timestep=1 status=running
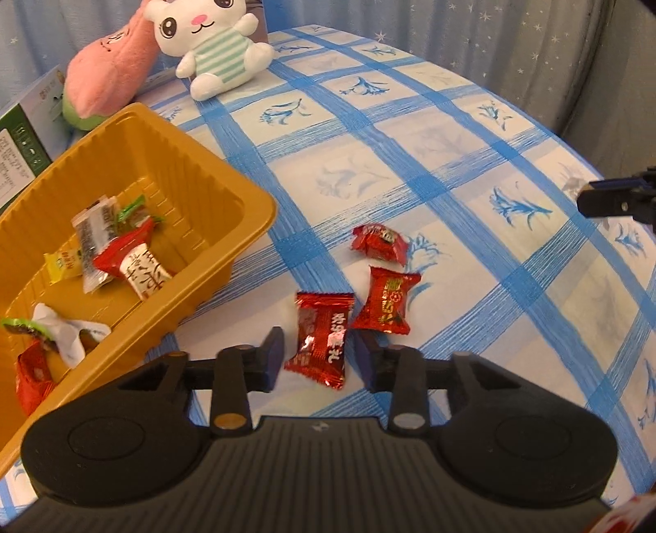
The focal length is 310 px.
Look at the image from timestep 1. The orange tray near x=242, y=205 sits 5.9 inches from the camera.
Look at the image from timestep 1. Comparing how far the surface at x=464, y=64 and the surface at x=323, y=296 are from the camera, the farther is the surface at x=464, y=64.
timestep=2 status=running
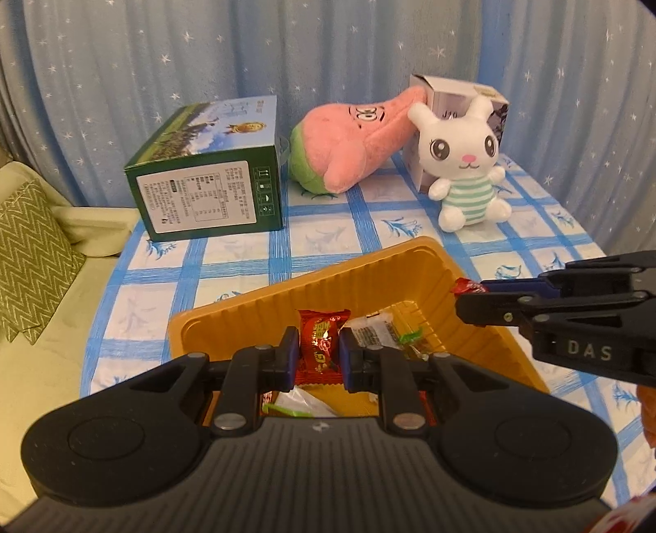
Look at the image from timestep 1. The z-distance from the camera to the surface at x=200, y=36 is 10.8 inches.
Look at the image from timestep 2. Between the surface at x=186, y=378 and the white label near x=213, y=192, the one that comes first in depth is the surface at x=186, y=378.
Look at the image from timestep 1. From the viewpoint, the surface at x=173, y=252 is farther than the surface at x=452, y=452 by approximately 6.3 inches.
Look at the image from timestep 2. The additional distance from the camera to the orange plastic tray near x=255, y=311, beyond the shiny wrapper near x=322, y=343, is 4.6 inches.
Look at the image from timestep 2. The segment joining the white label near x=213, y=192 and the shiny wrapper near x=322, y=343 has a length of 11.3 inches.
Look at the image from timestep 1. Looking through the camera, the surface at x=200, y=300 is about 6.8 inches away.
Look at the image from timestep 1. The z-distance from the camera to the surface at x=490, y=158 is 10.0 inches.
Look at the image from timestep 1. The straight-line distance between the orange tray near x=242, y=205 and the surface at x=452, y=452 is 5.4 inches.
